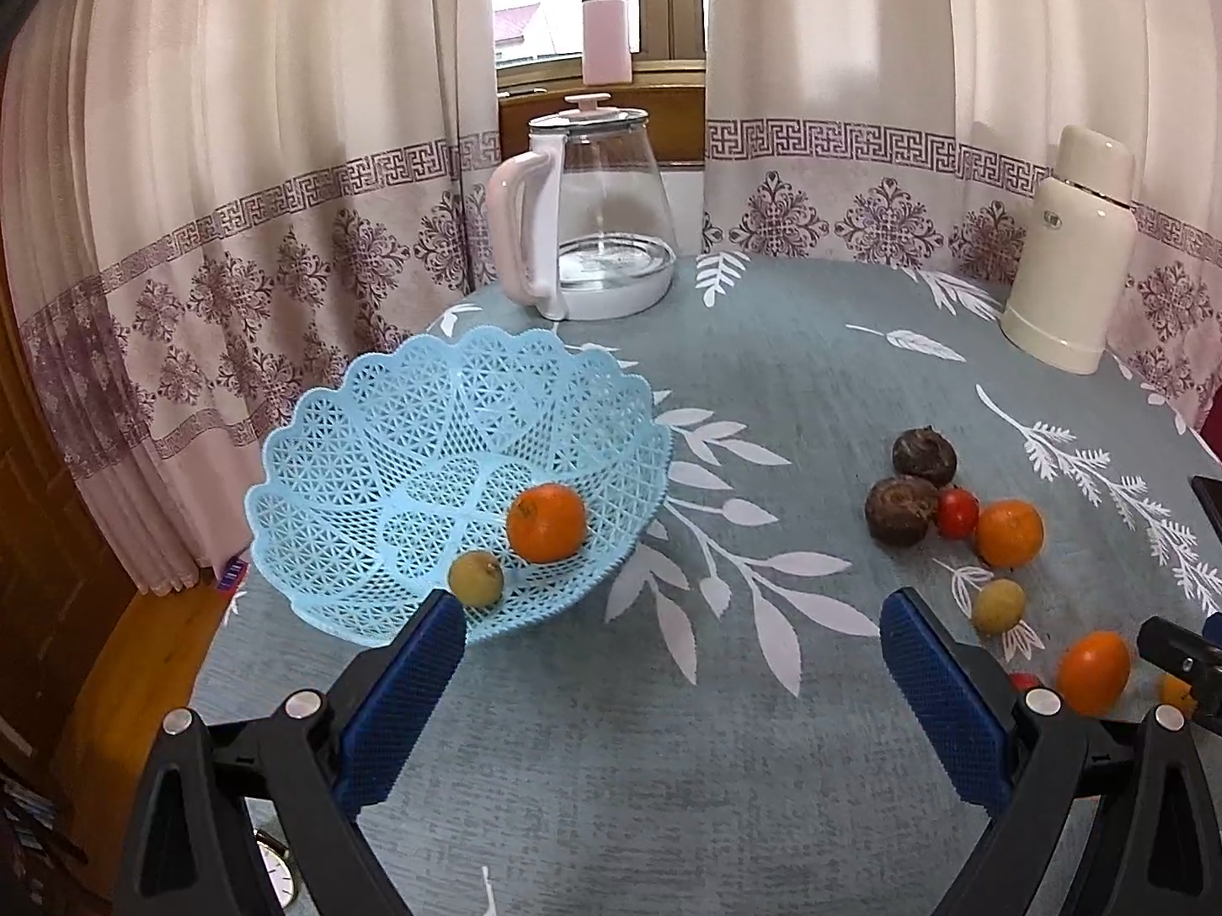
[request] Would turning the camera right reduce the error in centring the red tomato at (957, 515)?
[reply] Yes.
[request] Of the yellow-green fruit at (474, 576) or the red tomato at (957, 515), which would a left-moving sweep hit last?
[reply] The yellow-green fruit.
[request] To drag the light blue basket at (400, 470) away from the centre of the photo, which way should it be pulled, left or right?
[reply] Left.
